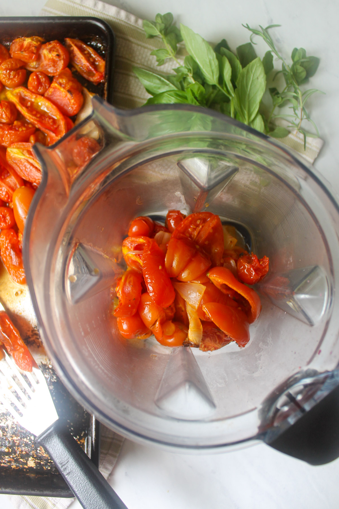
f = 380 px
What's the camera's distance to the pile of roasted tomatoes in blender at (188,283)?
Close to 339 mm.
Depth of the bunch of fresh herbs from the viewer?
412 mm or so.
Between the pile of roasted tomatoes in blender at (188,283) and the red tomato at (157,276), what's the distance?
Estimated: 33 mm.
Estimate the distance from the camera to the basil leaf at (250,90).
389 mm.
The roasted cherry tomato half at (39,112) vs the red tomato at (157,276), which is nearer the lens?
The red tomato.
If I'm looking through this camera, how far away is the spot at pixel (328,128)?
Approximately 444 mm.
